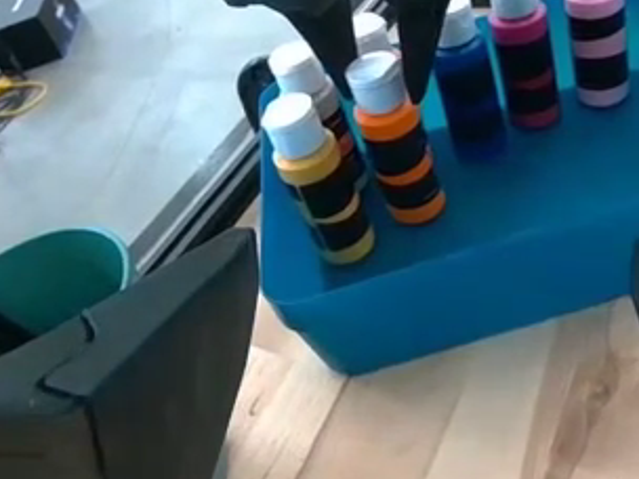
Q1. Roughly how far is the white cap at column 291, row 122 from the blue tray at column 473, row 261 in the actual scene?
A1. About 10.9 cm

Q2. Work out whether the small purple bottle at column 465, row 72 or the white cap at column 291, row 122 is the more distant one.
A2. The small purple bottle

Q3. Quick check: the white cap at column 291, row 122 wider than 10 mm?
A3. Yep

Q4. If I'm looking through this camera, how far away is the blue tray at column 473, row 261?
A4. About 28.0 cm

